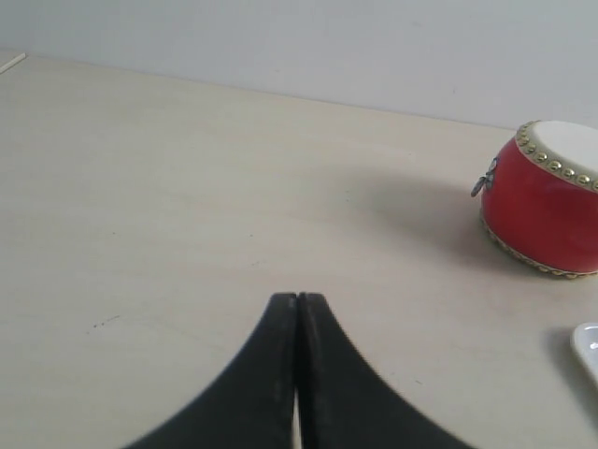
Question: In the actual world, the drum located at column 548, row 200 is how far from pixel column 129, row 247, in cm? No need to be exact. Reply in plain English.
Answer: It's about 35 cm.

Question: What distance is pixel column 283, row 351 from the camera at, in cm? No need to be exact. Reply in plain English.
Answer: That's 9 cm.

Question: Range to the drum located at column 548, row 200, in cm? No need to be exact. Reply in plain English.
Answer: That's 39 cm.

